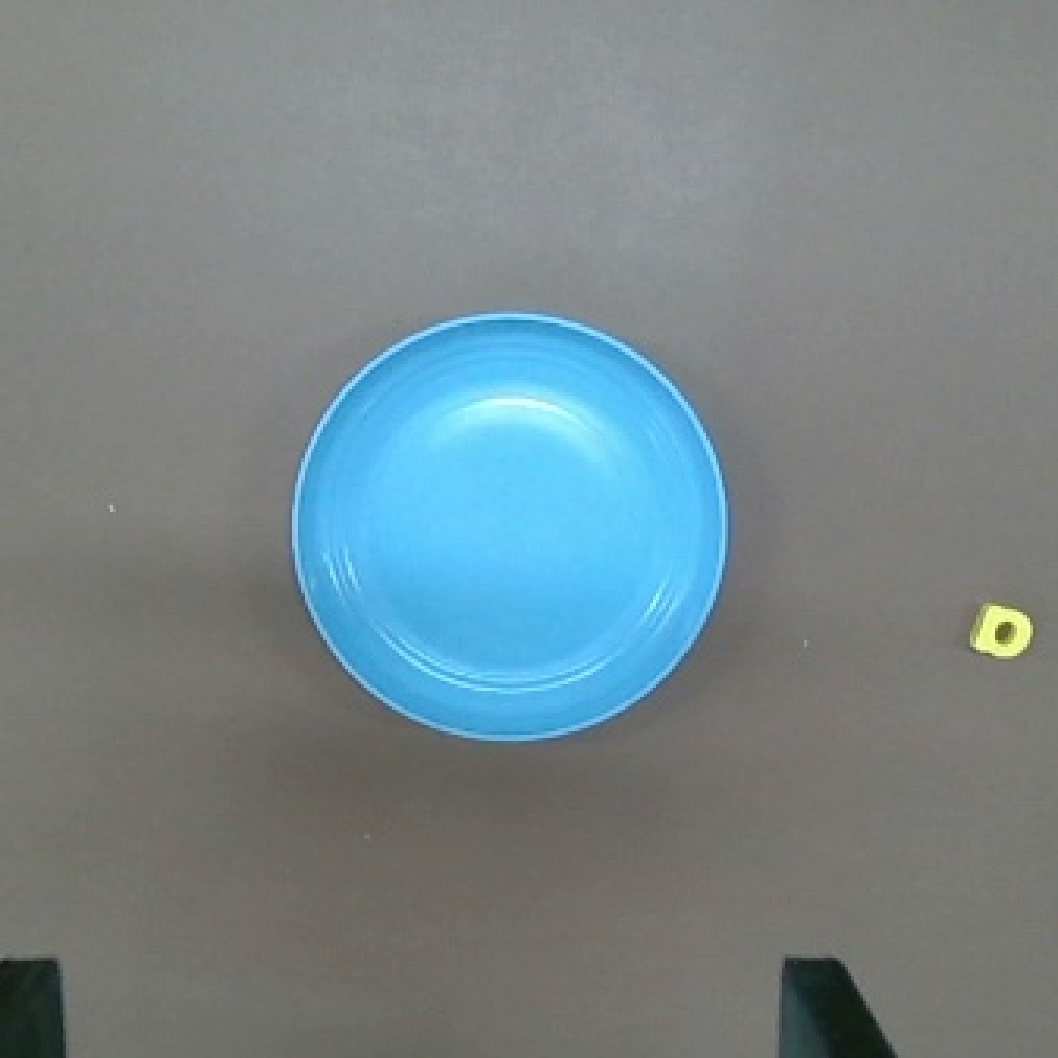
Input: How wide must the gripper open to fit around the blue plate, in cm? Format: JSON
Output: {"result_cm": 19.8}
